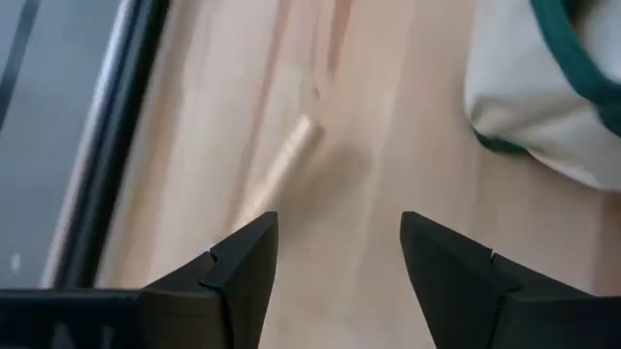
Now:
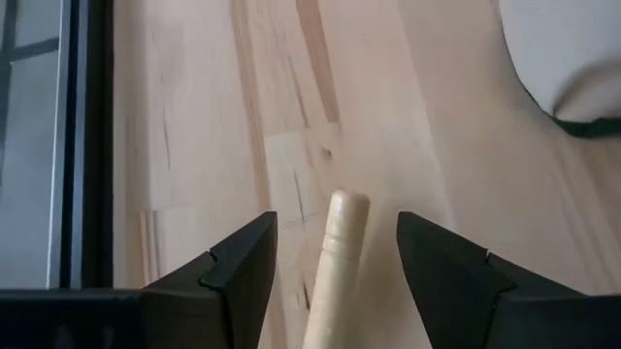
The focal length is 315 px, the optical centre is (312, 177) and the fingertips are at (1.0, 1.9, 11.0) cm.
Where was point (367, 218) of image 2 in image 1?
[318, 143]
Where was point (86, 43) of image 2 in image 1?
out of view
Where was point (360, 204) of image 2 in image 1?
[317, 131]
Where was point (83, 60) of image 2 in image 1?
out of view
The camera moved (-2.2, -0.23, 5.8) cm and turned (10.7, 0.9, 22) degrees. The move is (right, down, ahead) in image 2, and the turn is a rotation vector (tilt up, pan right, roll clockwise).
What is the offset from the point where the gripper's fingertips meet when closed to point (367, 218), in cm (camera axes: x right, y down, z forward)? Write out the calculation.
Match in image 1: (318, 143)
Lens distortion: small
Without the rotation = (318, 143) rotated by (-10.7, -0.9, -22) degrees = (311, 202)
Shift in x = 311 - 367 = -56 px
Pixels from centre = 311 - 312 = -1 px
Depth = (focal length · move right - pixels from centre · move ahead) / shift = (315 · (-2.2) - (-1) · 5.8) / (-56) = (-693 - (-5.8)) / (-56) = -687.2 / (-56) = 12.3 cm
Right of the camera = (x - centre x) · depth / focal length = (367 - 312) · 12.3 / 315 = 2.1 cm
Down from the camera = (y - centre y) · depth / focal length = (218 - 177) · 12.3 / 315 = 1.6 cm
From the fingertips = (right, down, depth) - fingertips = (2.1, 1.6, 12.3) - (1.0, 1.9, 11.0) = (1.1, -0.3, 1.3) cm
Would the fingertips close on that exact spot? maybe
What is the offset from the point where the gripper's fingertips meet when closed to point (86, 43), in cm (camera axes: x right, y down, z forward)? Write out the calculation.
Match in image 1: out of view, so can't triangulate
Estimated depth ≈ 19.0 cm
Right of the camera ≈ -13.8 cm
Down from the camera ≈ -8.2 cm
From the fingertips = (right, down, depth) - fingertips = (-13.8, -8.2, 19.0) - (1.0, 1.9, 11.0) = (-14.8, -10.1, 8.0) cm
Would the fingertips close on that exact spot? no
